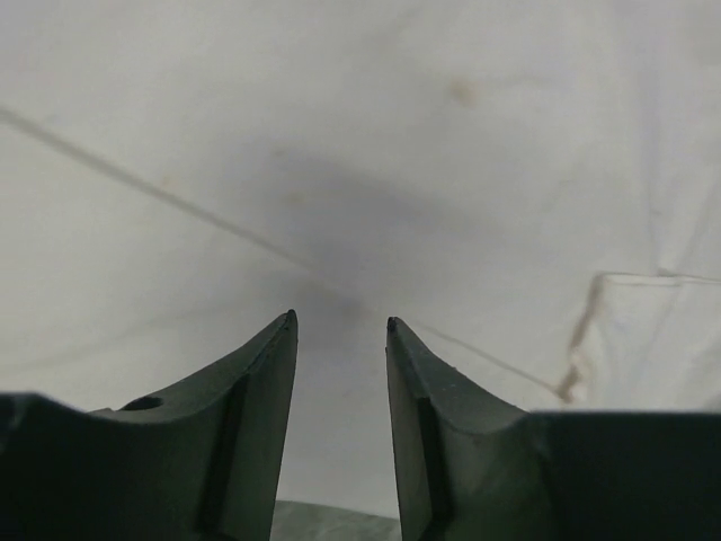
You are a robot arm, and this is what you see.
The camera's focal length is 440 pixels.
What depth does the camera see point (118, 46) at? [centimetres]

15.7 cm

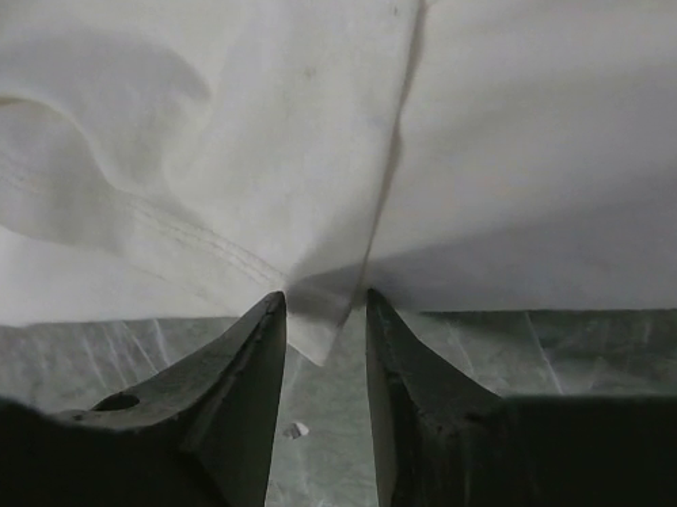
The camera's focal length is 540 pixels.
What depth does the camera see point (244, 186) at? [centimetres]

14.5 cm

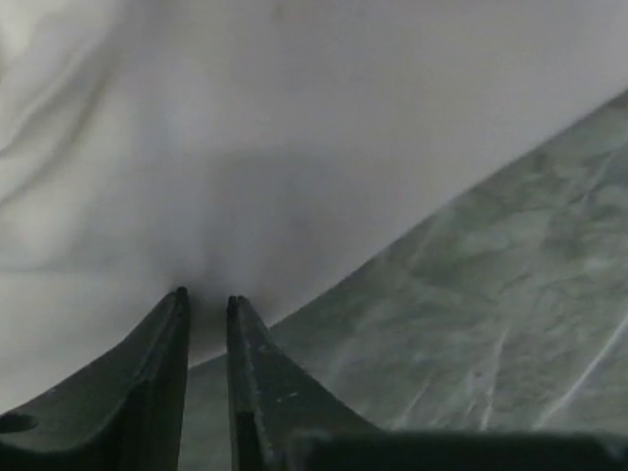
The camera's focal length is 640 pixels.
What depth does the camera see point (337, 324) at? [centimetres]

17.0 cm

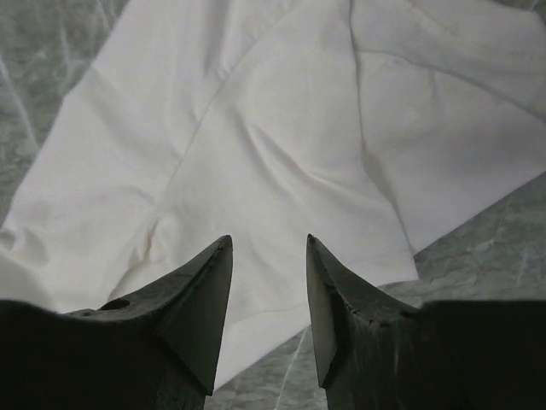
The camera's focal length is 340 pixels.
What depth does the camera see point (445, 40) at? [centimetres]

19.2 cm

